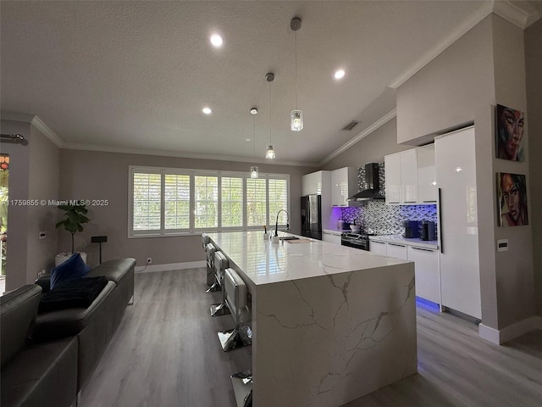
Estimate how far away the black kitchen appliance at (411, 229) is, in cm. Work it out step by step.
Edges: (411, 220), (411, 238)
Real size ≈ 30.5 cm
Size in pixels = 238 - 220 = 18 px
Focal length ≈ 220 px
Distance from the camera = focal length · real size / size in pixels = 220 · 30.5 / 18 = 372.8 cm
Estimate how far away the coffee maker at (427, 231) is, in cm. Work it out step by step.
Edges: (428, 220), (428, 240)
Real size ≈ 30.7 cm
Size in pixels = 240 - 220 = 20 px
Distance from the camera = focal length · real size / size in pixels = 220 · 30.7 / 20 = 337.7 cm
